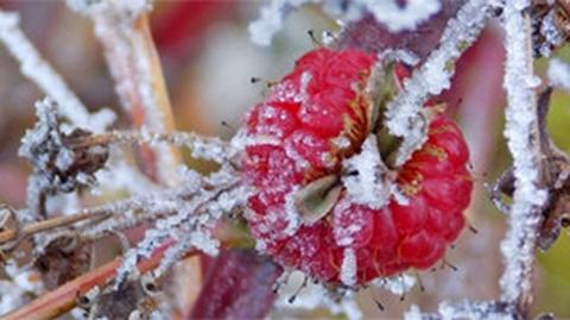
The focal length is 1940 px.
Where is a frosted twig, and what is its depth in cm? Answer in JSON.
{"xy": [170, 138], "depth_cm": 16.7}
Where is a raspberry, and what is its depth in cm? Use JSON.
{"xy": [318, 154], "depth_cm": 15.5}
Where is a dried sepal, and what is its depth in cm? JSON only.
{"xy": [317, 198], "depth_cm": 15.4}
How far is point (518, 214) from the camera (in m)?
0.147
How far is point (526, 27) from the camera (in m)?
0.151
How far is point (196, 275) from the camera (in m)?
0.191
